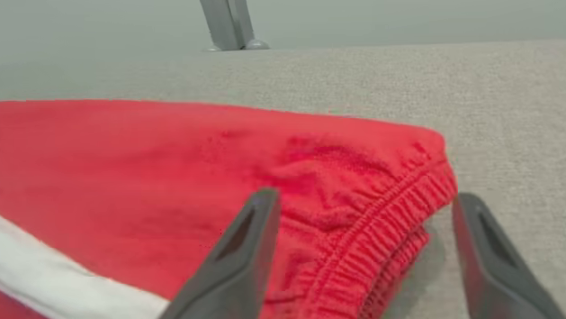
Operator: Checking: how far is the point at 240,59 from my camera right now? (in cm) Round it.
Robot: 39 cm
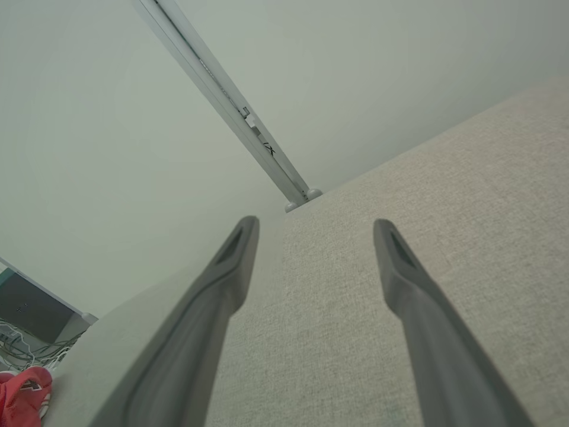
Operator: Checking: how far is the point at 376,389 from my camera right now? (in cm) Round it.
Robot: 18 cm
